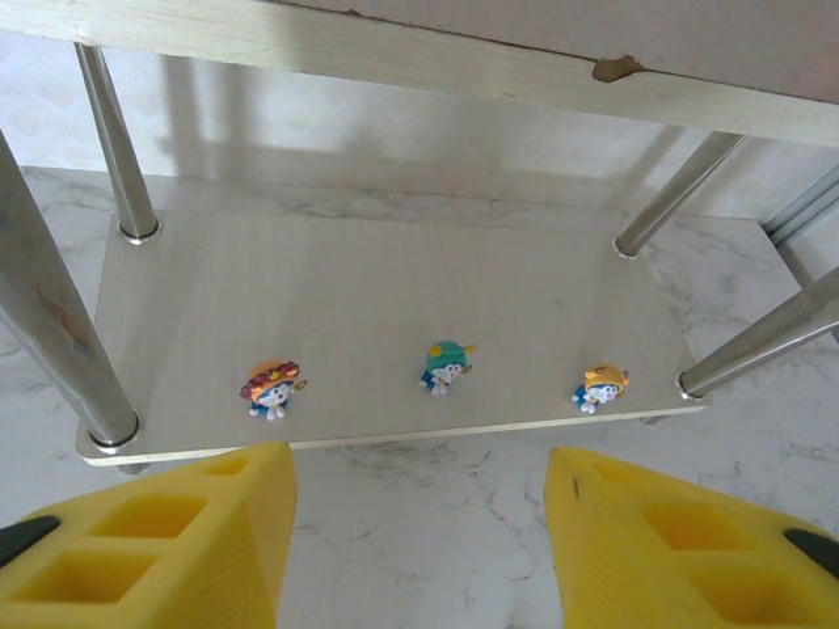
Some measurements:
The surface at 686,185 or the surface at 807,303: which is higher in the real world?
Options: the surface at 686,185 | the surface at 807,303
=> the surface at 807,303
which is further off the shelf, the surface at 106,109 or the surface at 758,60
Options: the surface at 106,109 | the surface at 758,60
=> the surface at 758,60
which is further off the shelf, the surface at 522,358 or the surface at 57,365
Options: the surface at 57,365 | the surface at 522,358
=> the surface at 57,365
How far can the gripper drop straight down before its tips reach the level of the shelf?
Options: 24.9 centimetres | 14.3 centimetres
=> 24.9 centimetres
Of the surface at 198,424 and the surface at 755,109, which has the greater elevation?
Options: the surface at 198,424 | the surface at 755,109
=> the surface at 755,109
